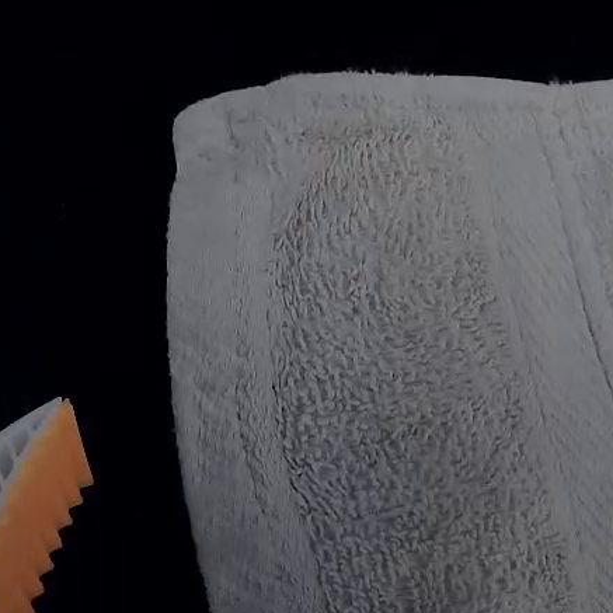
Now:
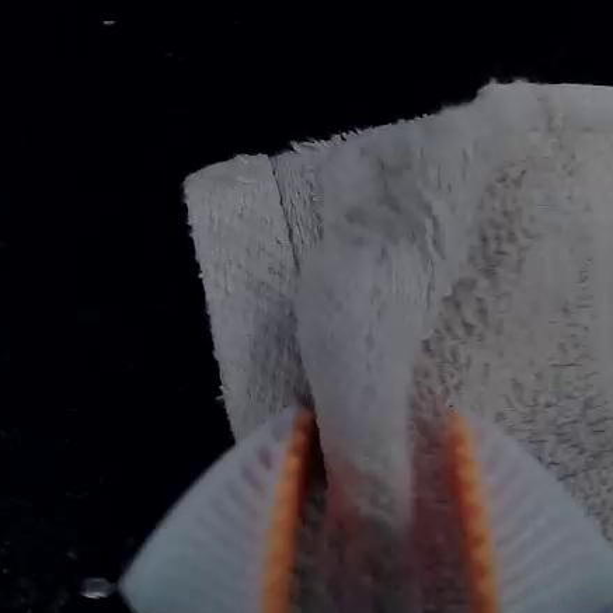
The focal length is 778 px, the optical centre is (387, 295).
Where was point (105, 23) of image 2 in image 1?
out of view
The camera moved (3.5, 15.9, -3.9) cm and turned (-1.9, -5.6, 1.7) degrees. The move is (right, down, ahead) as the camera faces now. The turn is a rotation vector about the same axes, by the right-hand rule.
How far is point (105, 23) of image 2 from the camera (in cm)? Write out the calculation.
In image 1: out of view, so can't triangulate
Estimated depth: about 14.4 cm
